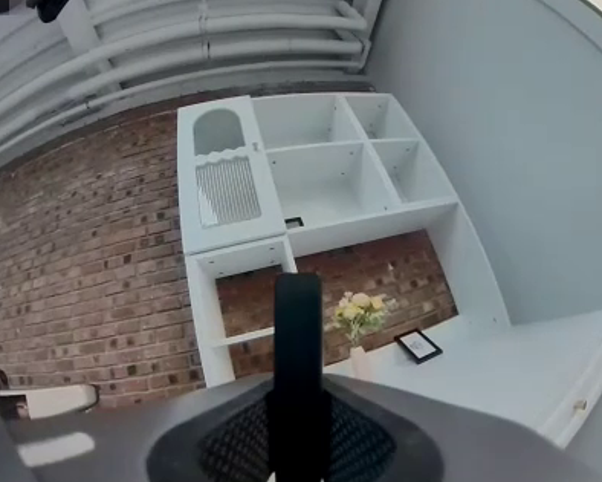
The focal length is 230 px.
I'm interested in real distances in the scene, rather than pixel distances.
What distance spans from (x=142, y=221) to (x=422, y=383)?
4.003 feet

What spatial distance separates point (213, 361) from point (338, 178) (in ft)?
2.808

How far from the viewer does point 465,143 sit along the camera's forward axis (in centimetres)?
94.6

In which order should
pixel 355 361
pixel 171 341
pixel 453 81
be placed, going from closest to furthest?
pixel 355 361, pixel 171 341, pixel 453 81

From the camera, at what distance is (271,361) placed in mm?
787

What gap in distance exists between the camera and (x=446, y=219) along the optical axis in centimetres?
86.5

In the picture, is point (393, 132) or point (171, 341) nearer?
point (171, 341)

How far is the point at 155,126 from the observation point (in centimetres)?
117.4

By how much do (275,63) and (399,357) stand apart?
173.4 cm

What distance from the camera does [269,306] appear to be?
2.829 feet

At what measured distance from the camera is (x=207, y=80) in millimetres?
1304

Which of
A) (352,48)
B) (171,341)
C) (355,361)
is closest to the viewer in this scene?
(355,361)

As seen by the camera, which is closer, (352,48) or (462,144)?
(462,144)

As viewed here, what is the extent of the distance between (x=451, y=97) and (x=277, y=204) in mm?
1060

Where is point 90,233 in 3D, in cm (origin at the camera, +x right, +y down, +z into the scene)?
(-99.8, -5.3, 87.8)

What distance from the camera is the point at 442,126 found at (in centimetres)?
105.4

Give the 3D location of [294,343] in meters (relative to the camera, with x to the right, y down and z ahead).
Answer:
(-0.003, 0.043, 0.092)

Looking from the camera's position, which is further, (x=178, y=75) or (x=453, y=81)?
(x=178, y=75)

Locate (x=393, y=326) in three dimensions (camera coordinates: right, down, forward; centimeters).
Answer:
(38.9, 35.5, 88.8)

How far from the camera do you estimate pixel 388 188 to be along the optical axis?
0.770m

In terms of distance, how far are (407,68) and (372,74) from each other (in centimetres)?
41.4

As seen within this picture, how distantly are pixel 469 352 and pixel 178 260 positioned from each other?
1.115 metres

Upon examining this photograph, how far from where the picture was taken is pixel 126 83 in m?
1.100
